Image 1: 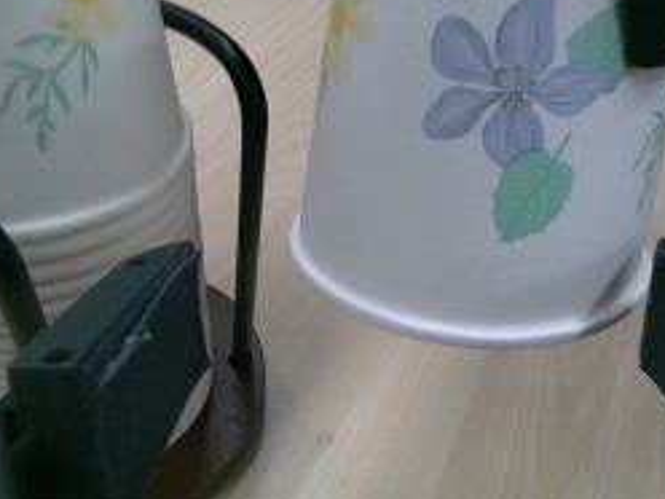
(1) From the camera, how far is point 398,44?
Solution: 8.1 centimeters or so.
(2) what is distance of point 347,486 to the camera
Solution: Roughly 20.1 centimeters.
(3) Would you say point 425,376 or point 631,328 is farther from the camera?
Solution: Point 631,328, I'd say.
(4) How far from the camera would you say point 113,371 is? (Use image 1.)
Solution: 6.7 centimeters from the camera.
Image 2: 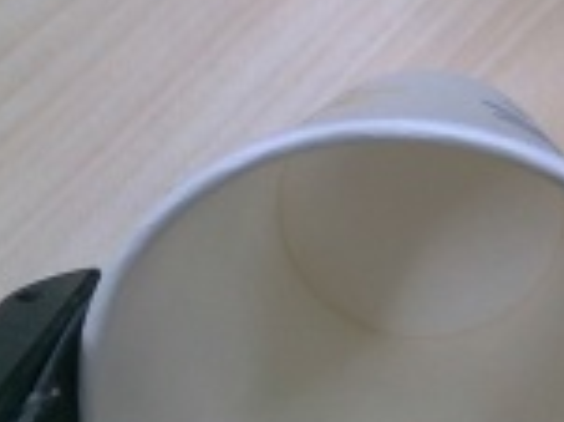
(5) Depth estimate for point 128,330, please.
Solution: 8.5 centimeters from the camera.
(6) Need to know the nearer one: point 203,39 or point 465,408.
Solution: Point 465,408, it seems.
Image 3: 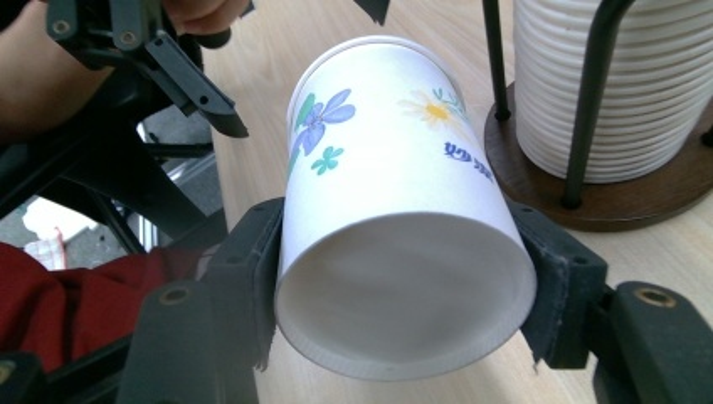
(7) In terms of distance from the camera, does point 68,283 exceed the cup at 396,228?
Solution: yes
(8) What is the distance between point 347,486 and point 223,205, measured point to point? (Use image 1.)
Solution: Just about 15.6 centimeters.
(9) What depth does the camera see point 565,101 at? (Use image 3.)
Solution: Roughly 13.8 centimeters from the viewpoint.
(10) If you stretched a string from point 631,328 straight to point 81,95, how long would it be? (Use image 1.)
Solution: They're about 26.3 centimeters apart.
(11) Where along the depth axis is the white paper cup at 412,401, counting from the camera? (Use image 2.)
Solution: 12.2 centimeters from the camera.
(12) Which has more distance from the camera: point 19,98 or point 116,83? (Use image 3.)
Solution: point 116,83
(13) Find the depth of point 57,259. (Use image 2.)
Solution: Around 20.1 centimeters.
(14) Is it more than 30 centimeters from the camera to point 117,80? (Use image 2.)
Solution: no
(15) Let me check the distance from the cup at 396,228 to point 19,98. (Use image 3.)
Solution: They're about 41.7 centimeters apart.
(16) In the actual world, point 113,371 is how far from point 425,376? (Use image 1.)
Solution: 18.7 centimeters or so.
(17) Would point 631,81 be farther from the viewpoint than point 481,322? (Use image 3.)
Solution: yes
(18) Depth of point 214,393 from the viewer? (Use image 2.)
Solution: Estimated at 10.2 centimeters.
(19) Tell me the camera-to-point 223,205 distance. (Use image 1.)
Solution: That's 30.0 centimeters.
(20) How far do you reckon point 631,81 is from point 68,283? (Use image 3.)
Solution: roughly 45.1 centimeters
